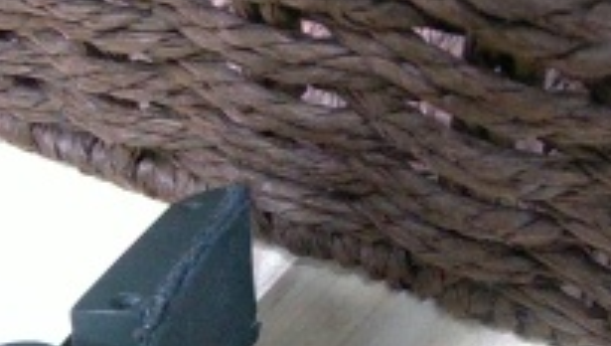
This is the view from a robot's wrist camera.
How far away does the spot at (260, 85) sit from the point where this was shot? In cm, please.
The estimated depth of the spot at (260, 85) from the camera is 8.3 cm.

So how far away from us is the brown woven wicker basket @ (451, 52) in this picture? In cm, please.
From the viewpoint of this photo, the brown woven wicker basket @ (451, 52) is 6.0 cm away.

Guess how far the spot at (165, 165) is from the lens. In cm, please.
Looking through the camera, the spot at (165, 165) is about 10.7 cm away.

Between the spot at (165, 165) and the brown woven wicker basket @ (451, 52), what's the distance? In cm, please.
The straight-line distance between the spot at (165, 165) and the brown woven wicker basket @ (451, 52) is 6.0 cm.

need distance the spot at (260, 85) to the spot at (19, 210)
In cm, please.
The estimated distance from the spot at (19, 210) to the spot at (260, 85) is 6.7 cm.

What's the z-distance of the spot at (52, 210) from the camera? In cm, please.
From the viewpoint of this photo, the spot at (52, 210) is 12.6 cm away.

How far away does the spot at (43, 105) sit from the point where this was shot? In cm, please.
Seen from the camera, the spot at (43, 105) lies at a depth of 11.4 cm.

